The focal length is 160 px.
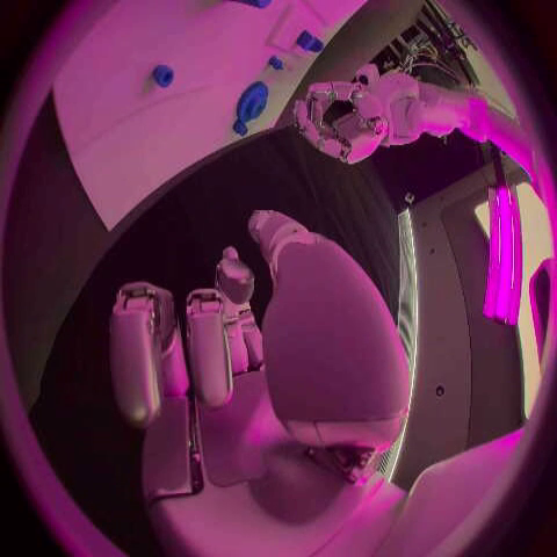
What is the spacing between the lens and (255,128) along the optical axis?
0.274 metres

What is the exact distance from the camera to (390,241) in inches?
70.14

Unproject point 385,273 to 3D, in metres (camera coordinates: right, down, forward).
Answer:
(1.241, -0.039, 1.489)

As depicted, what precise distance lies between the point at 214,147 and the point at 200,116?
80 mm

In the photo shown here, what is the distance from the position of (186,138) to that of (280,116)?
0.277 meters

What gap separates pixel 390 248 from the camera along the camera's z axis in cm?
173.2

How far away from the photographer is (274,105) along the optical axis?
0.245 m

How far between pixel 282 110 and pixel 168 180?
295 mm

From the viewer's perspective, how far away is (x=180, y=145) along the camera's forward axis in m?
0.148

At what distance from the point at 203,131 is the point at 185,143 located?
3.0 cm

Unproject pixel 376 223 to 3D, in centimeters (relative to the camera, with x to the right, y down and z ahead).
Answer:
(115.9, -49.5, 152.0)

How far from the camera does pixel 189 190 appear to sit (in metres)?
0.230

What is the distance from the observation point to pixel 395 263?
70.54 inches

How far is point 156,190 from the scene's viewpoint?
166mm

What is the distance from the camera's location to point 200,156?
0.202 metres

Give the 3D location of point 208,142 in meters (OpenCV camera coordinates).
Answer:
(-0.101, -0.166, 0.192)
